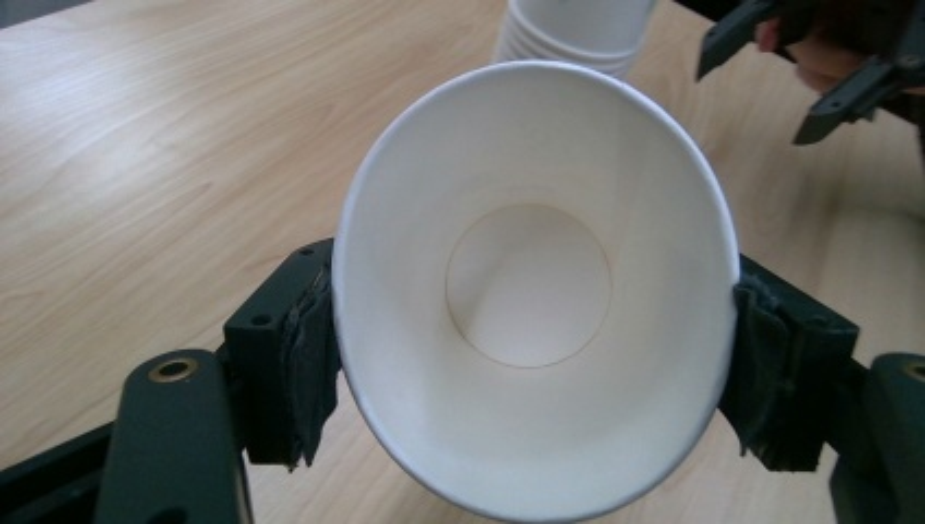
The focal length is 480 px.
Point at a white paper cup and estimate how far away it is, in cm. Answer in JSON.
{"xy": [537, 254], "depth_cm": 12.9}
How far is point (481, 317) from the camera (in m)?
0.132
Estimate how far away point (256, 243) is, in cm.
25.0
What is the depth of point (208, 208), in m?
0.256
